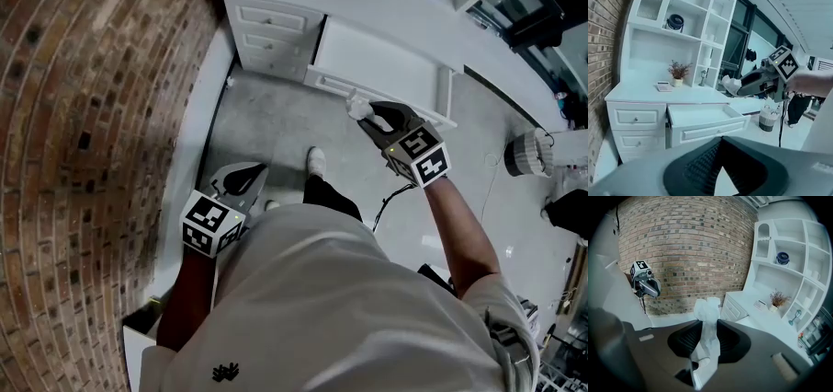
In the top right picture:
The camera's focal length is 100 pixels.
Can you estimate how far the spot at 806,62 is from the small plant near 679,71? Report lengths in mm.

roughly 6298 millimeters

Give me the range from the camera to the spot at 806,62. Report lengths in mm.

roughly 3941 millimeters

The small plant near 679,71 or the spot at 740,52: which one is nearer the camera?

the small plant near 679,71

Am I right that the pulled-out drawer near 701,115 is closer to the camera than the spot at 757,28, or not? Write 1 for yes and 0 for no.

1

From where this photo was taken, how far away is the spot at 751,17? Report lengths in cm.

roughly 175.9 centimeters

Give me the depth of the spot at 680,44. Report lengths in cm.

roughly 111.7 centimeters

